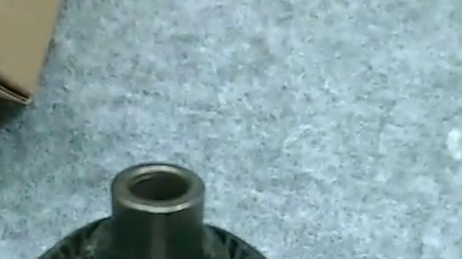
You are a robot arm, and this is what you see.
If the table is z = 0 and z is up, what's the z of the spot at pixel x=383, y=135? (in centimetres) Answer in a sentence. It's 0.0 centimetres up.
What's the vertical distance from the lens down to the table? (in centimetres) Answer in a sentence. The camera is at 17.4 centimetres.
